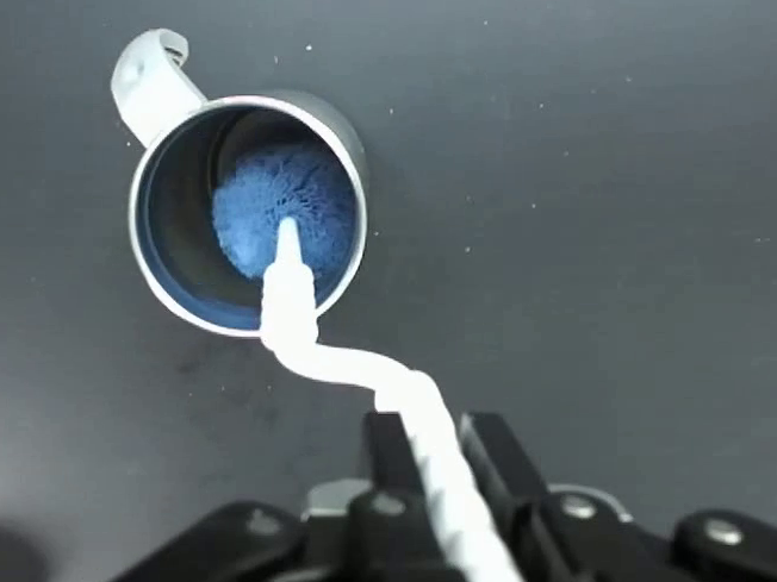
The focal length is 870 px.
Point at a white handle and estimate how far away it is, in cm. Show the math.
Pixel: (155, 92)
Edge pixels: (118, 108), (185, 60)
Size in pixels = sqrt((185 - 118)**2 + (108 - 60)**2) = 82 px
Physical size ~ 4.9 cm
Depth = focal length * physical size / size in pixels = 870 * 4.9 / 82 = 52.0 cm
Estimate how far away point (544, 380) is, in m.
0.559
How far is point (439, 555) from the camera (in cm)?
11.1
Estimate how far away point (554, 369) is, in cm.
55.6
